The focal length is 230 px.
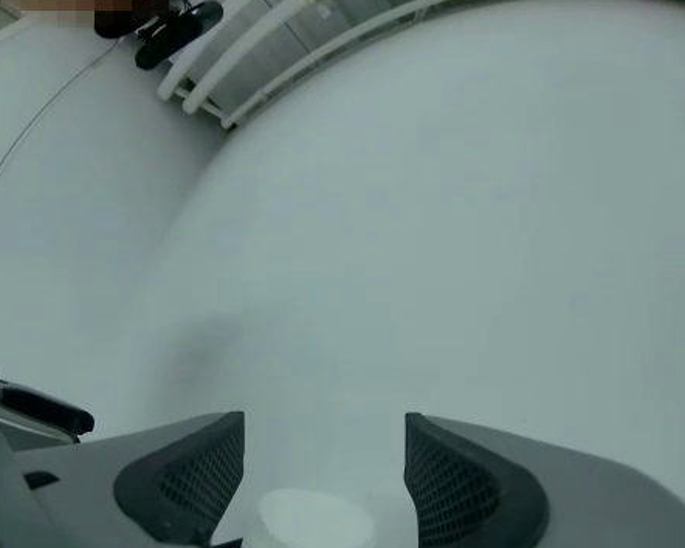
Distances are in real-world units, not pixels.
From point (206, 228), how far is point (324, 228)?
422mm

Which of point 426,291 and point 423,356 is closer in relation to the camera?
point 423,356

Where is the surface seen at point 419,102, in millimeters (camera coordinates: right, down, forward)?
(121, -263, 319)

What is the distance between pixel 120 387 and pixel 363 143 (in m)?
0.813

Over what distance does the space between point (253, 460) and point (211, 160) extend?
1406mm

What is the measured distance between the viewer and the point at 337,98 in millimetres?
526

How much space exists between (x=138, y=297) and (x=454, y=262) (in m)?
0.983

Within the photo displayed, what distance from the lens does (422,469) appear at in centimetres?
7.1

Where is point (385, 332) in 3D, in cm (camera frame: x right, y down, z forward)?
(3.3, 4.4, 17.7)

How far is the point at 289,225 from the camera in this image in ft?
1.068

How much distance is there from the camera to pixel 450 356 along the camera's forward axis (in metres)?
0.144

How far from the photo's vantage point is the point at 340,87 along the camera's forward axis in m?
0.568

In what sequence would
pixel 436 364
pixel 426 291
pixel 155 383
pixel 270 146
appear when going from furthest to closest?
1. pixel 270 146
2. pixel 155 383
3. pixel 426 291
4. pixel 436 364

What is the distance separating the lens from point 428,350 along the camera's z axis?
15.4 centimetres

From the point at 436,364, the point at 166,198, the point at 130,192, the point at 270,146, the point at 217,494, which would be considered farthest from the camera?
the point at 166,198

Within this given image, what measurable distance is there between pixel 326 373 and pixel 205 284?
0.324 metres

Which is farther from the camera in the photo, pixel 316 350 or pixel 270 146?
pixel 270 146

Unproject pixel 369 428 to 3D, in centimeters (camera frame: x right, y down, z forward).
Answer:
(2.1, 10.8, 14.4)

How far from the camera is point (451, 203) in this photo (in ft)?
0.670

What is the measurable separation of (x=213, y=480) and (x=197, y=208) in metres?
0.868

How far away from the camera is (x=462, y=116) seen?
255mm

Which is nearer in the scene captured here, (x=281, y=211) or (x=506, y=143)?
(x=506, y=143)

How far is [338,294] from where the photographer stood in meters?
0.218
